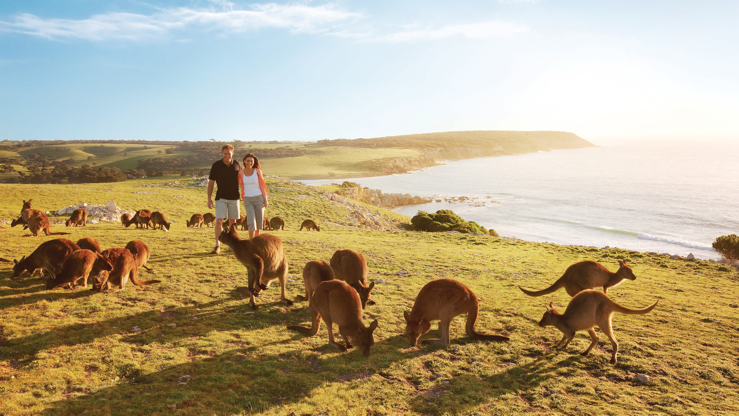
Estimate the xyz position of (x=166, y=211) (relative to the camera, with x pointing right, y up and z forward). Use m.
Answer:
(-15.68, -0.30, 26.81)

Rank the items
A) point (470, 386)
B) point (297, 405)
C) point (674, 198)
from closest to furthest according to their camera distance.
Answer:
point (297, 405), point (470, 386), point (674, 198)

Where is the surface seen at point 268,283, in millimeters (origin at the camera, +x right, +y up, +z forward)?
(-2260, -1686, 7746)

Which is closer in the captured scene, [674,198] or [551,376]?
[551,376]

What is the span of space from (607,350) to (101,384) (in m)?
8.65

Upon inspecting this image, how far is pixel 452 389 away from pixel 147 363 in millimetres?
4645

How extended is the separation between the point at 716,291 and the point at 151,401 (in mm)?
18273

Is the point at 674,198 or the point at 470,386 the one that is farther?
the point at 674,198

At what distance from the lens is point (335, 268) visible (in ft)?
27.5

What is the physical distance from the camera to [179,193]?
34.1 metres

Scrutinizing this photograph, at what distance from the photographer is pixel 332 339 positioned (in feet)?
20.6

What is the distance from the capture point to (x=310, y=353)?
5973mm

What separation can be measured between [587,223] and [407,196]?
2926 centimetres

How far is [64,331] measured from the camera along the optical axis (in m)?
5.97

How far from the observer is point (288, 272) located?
11008 millimetres

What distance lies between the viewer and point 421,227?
35500 mm

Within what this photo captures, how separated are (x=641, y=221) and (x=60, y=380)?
203ft

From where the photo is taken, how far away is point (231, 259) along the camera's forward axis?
11.3 metres

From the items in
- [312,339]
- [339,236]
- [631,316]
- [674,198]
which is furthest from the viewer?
[674,198]

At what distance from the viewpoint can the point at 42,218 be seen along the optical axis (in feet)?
42.0

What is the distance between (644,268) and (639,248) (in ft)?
76.4

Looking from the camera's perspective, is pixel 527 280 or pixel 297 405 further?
pixel 527 280

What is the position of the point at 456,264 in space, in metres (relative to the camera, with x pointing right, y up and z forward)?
(3.73, -2.41, 14.84)
